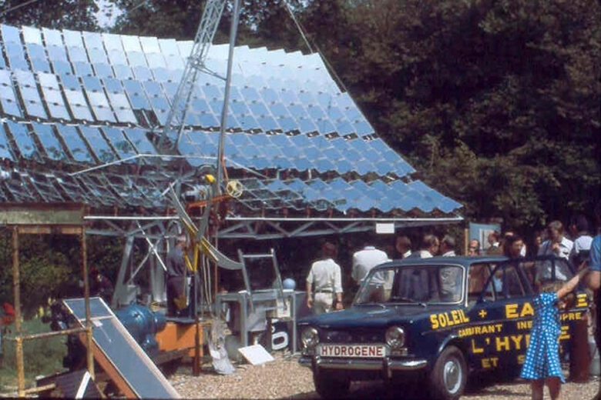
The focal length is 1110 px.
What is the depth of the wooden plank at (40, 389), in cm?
1140.6
